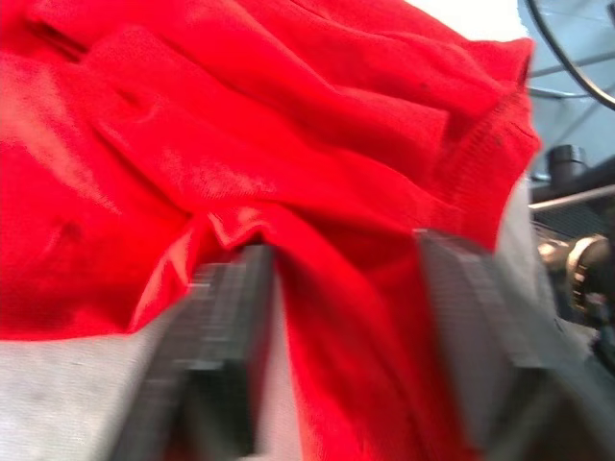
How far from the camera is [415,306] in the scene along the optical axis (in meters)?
0.092

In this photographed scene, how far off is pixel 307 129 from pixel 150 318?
6.2 cm

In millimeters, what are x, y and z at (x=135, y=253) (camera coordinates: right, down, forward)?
(-40, 6, 87)

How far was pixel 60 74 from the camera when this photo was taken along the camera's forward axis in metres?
0.096

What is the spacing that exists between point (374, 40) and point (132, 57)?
0.069 metres

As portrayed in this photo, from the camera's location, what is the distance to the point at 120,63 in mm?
100

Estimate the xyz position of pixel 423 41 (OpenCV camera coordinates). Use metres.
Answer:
(0.036, -0.058, 0.116)

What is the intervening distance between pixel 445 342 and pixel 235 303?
0.045 metres

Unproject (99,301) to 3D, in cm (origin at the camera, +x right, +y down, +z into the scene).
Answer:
(-4.9, 1.7, 8.6)

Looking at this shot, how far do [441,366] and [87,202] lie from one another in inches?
3.55

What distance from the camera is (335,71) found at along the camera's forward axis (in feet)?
0.365

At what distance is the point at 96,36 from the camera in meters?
0.100

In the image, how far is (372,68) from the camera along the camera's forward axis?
0.112 metres

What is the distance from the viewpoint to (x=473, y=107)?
0.113 m

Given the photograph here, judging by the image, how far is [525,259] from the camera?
118 mm

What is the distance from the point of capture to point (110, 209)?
89 mm

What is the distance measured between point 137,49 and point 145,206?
45 mm
